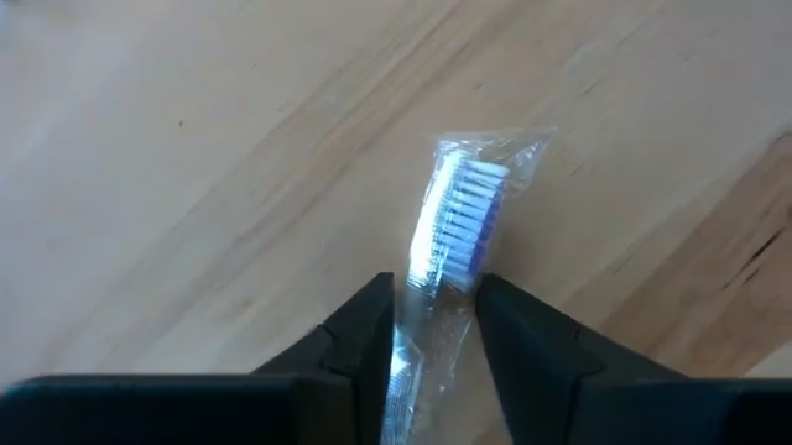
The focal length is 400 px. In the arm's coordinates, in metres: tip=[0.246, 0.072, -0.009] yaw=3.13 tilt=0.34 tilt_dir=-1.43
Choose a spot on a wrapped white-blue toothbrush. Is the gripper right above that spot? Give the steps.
Wrapped white-blue toothbrush: pixel (464, 211)
Where the gripper would land: (435, 295)
Gap right in the picture ≈ 0.006 m
Gap up in the picture ≈ 0.022 m
Picture right, in the arm's axes = (cos(yaw), sin(yaw)) = (cos(3.13), sin(3.13)) = (-1.000, 0.012)
Picture up, in the arm's axes = (-sin(yaw), cos(yaw)) = (-0.012, -1.000)
Move = gap right × picture right + gap up × picture up = 0.006 × (-1.000, 0.012) + 0.022 × (-0.012, -1.000) = (-0.006, -0.022) m
Goal = tip + move = (0.246, 0.072) + (-0.006, -0.022) = (0.240, 0.050) m
Distance to move = √((-0.006)² + (-0.022)²) = 0.023 m
Lined up (within 0.02 m)? 0.023 ≥ 0.02, so no
